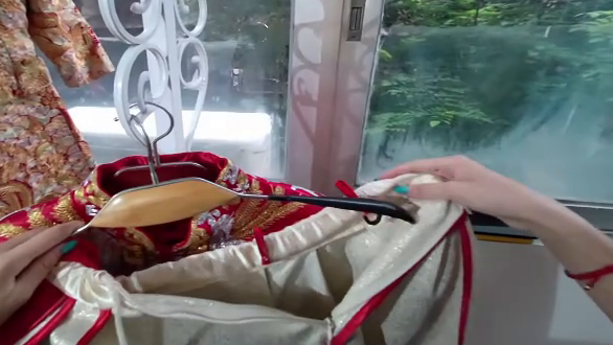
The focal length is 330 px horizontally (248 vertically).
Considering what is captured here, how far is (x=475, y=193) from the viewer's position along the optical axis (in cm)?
32.7

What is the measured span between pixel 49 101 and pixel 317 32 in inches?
19.80

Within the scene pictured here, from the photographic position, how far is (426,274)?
0.39 metres

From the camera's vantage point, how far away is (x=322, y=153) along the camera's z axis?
744mm

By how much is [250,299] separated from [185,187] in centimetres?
17.7

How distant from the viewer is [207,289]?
366 mm

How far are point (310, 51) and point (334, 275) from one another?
45.4 cm

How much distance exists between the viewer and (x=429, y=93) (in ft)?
8.12

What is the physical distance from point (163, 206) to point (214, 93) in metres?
0.46

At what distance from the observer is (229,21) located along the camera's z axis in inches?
144.60

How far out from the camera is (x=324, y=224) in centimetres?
37.1

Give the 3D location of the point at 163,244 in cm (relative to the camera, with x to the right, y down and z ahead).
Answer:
(-14.8, 9.6, 36.2)

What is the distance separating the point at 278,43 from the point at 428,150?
17.00 inches

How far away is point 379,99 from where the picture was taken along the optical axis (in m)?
2.43

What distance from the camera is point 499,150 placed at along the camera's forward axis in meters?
0.79

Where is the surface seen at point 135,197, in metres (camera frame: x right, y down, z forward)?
(-0.147, 0.031, 0.287)

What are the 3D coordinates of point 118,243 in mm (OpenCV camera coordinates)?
(-189, 94, 346)

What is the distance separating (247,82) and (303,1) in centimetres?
23.0
